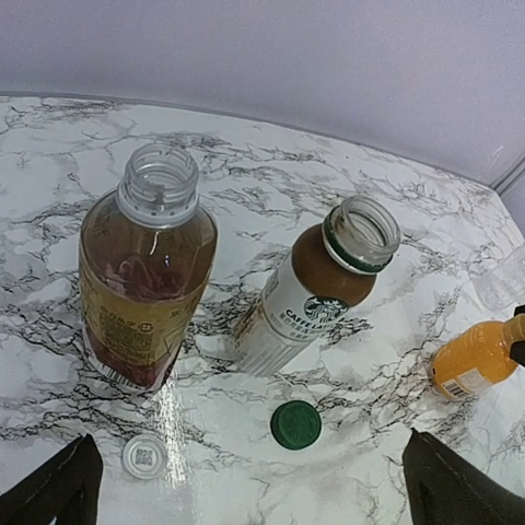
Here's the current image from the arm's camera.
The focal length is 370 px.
> From the camera's view, does the gripper sit left or right of the dark green cap seen at x=294, y=423? Format: JSON
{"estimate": "left"}
> Alignment check: must the amber tea bottle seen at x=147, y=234 move left or right in the picture to be in line with the fixed gripper? Format: JSON
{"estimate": "right"}
> Would a robot that picked up the amber tea bottle and carried it to the dark green cap seen at x=294, y=423 need to move it farther from the camera or closer to the camera? Format: JSON
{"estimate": "farther"}
> which way does the amber tea bottle move in the image to get to the dark green cap seen at x=294, y=423, up or down? Format: JSON
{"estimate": "down"}
